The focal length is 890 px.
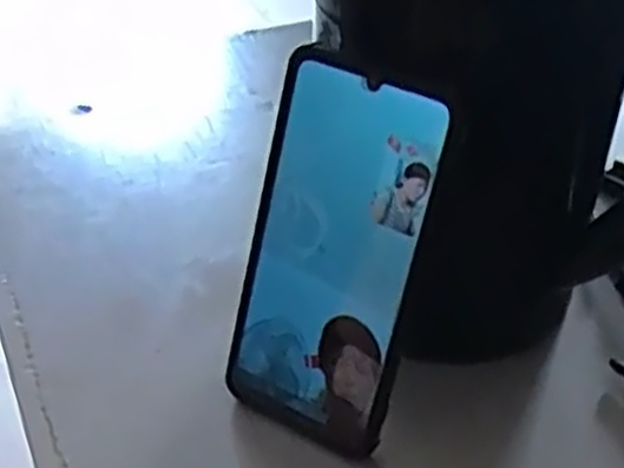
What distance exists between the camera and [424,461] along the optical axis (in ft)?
1.314

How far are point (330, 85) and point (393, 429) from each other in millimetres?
162

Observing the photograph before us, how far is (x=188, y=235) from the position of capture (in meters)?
0.529

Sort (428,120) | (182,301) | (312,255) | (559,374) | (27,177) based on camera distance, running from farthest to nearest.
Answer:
1. (27,177)
2. (182,301)
3. (559,374)
4. (312,255)
5. (428,120)

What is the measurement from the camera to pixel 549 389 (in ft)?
1.429

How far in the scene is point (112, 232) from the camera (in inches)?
20.96

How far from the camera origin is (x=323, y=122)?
36.2 centimetres

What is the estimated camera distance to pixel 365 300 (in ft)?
1.243

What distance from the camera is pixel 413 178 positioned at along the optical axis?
0.351m

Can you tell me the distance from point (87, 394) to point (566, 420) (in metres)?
0.229

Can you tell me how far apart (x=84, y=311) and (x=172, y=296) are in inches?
1.87

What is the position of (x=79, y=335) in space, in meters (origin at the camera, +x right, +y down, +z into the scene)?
(-0.121, 0.053, 0.470)

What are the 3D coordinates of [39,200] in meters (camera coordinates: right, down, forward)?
(-0.165, -0.020, 0.550)

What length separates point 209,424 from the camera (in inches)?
16.25

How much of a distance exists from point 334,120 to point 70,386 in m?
0.190

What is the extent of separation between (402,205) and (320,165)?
39 mm

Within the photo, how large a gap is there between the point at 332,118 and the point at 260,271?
3.14 inches

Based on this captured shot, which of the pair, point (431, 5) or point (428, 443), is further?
point (428, 443)

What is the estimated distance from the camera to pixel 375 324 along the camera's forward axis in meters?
0.377

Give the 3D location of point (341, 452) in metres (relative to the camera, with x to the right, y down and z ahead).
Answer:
(0.013, 0.097, 0.396)

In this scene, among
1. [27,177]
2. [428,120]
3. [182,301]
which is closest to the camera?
[428,120]

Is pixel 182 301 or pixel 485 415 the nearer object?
pixel 485 415

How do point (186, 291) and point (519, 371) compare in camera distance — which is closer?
point (519, 371)
